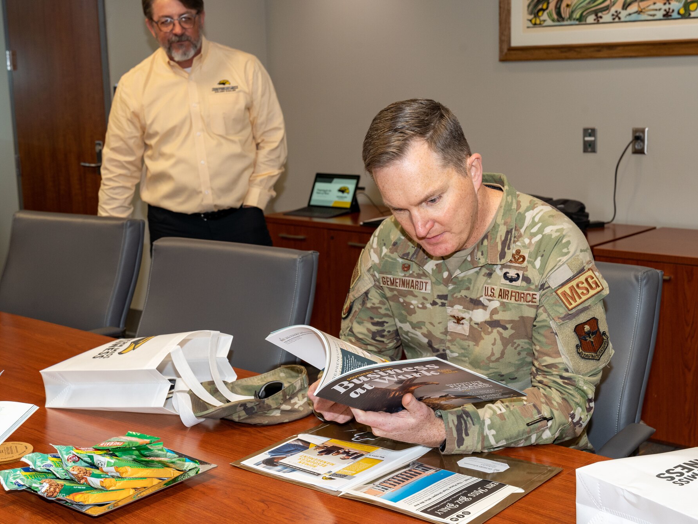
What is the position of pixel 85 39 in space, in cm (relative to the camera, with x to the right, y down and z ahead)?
(-152, -128, 435)

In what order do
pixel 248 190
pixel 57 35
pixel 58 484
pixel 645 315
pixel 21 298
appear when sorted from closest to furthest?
pixel 58 484
pixel 645 315
pixel 21 298
pixel 248 190
pixel 57 35

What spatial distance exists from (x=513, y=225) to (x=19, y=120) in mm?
4172

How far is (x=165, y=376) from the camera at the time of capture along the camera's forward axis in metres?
1.49

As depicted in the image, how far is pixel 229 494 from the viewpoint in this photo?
114 centimetres

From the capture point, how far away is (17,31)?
4.61 metres

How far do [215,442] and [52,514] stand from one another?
308 mm

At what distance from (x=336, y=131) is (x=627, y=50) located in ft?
5.87

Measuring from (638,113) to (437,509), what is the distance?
277 cm

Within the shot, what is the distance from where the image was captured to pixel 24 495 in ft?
3.83

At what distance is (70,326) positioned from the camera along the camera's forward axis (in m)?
2.39

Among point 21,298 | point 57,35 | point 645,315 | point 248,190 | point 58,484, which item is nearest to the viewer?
point 58,484

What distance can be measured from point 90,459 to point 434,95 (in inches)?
129

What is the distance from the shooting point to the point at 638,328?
151 cm

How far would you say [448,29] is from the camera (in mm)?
3936

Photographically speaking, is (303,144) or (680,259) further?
(303,144)

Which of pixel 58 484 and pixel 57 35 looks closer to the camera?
pixel 58 484

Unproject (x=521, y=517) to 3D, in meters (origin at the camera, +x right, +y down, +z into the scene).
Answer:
(0.24, 0.35, 1.03)

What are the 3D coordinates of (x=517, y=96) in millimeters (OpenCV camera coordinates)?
(840, -826, 3737)

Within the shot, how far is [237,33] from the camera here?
4.67 meters

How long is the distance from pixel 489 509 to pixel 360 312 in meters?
0.71

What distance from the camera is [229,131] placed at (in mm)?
3206

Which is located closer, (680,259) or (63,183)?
(680,259)
